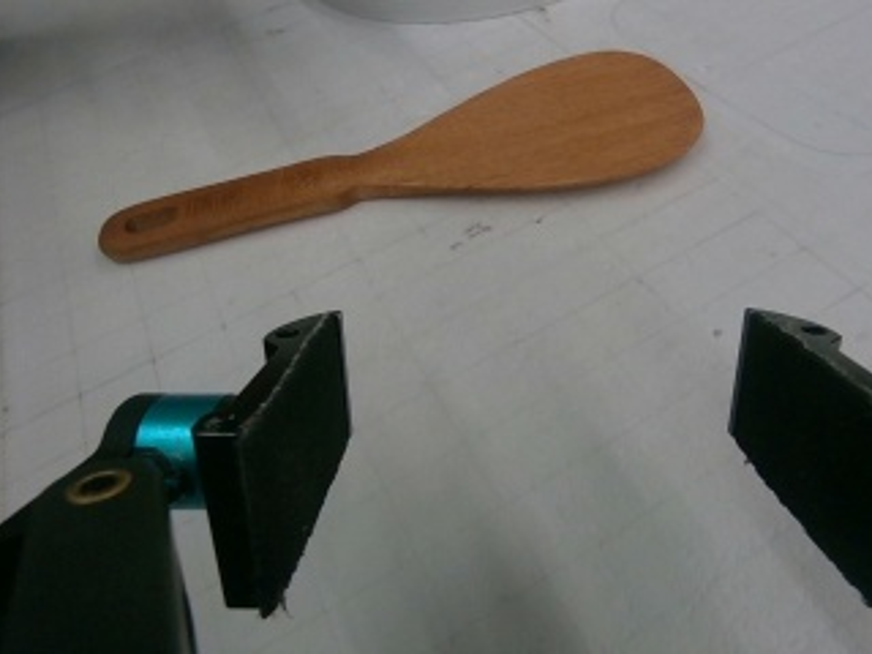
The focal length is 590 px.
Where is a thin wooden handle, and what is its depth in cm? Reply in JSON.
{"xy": [189, 219], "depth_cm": 21.1}
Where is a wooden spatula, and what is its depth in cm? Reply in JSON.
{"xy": [592, 118], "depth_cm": 21.8}
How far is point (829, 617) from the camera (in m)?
0.123
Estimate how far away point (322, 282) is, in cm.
19.6
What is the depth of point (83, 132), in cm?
27.2
